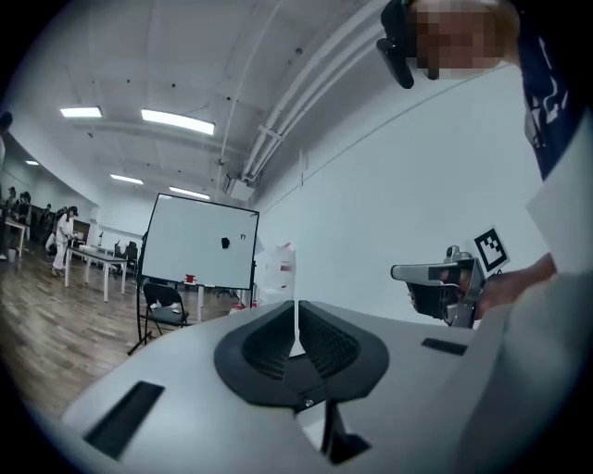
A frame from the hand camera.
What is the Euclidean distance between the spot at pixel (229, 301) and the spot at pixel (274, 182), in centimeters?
343.0 centimeters

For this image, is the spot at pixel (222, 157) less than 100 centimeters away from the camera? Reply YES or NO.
NO

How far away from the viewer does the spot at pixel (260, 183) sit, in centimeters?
372.1 centimeters

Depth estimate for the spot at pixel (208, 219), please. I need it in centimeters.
137.8 centimeters

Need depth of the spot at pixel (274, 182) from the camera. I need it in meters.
2.686 meters

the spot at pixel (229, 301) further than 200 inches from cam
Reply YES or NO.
NO

